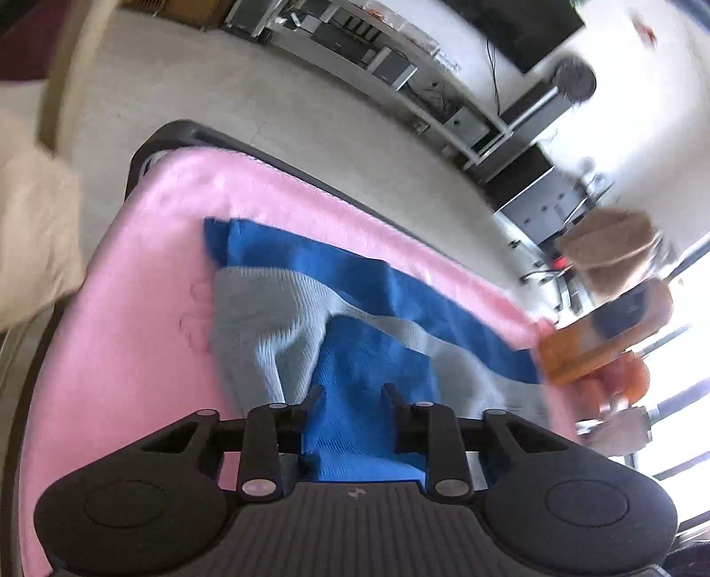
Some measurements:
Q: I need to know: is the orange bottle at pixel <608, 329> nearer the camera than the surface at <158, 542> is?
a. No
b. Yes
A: a
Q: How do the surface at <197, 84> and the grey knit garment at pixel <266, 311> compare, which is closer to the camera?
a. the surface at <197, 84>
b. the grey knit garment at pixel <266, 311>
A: b
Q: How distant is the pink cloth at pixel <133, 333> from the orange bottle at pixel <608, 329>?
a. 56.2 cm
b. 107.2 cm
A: a
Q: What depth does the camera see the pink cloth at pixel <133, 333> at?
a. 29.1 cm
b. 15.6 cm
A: b
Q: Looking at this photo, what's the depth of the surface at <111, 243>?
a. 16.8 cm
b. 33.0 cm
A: a
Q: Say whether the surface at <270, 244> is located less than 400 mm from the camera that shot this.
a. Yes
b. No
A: a
